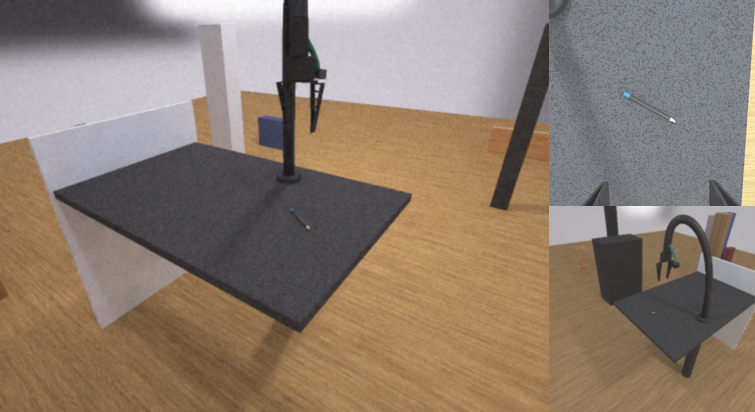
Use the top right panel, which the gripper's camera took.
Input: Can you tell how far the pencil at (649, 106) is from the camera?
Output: Roughly 36.5cm.
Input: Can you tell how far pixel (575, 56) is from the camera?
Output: Roughly 35.4cm.
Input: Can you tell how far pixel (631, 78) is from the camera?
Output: Roughly 36.3cm.
